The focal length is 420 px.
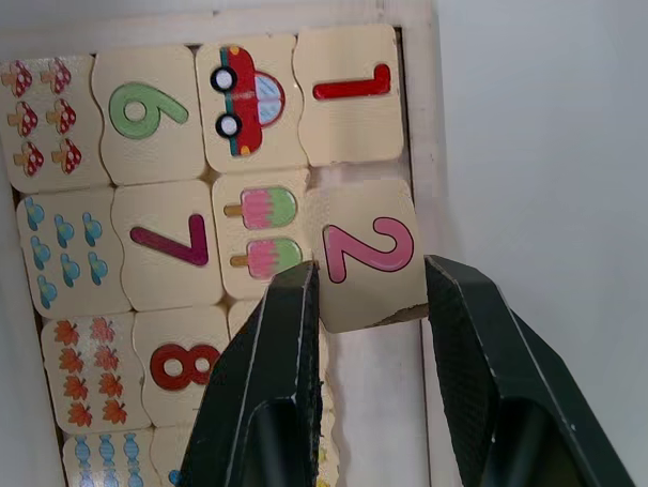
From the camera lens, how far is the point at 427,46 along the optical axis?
11.1 centimetres

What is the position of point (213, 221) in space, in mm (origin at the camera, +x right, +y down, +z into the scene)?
(-31, -6, 115)

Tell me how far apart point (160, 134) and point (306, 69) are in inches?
1.68

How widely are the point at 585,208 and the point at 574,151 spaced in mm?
17

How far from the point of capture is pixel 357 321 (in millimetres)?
98

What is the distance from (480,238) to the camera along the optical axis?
0.119m

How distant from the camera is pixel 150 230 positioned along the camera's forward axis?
11.6cm

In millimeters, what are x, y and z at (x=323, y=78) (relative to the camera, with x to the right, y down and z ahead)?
(0, -43, 109)

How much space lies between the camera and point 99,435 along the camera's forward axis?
4.92 inches

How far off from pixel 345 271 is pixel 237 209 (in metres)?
0.037

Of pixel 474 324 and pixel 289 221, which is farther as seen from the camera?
pixel 289 221

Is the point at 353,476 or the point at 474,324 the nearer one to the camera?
the point at 474,324

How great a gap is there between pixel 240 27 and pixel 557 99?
3.49 inches

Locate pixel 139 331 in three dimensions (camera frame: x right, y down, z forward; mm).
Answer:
(-54, 25, 120)

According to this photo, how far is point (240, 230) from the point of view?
4.54 inches

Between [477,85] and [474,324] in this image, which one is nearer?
[474,324]

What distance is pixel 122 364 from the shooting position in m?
0.122

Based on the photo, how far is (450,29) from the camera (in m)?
0.111

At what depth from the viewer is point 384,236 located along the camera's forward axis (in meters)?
0.099

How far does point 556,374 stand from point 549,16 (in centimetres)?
9.8

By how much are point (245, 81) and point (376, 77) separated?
0.114ft
